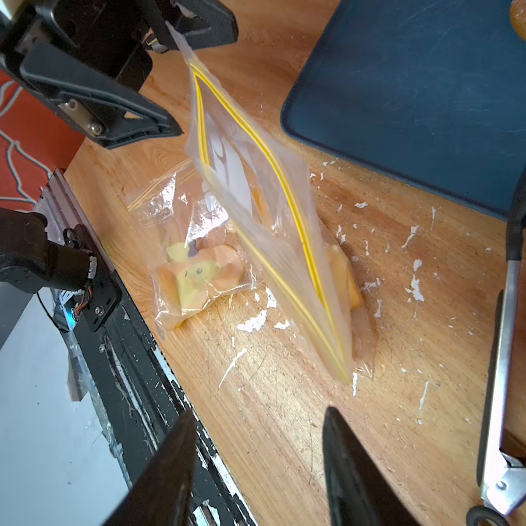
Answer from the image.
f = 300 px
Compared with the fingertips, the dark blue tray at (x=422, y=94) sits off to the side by 5.9 in right.
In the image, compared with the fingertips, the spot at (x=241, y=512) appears lower.
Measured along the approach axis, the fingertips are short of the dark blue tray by 9.7 in.
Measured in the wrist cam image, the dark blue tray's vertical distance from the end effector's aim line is 3.6 in up.
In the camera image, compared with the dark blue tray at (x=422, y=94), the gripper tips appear lower.
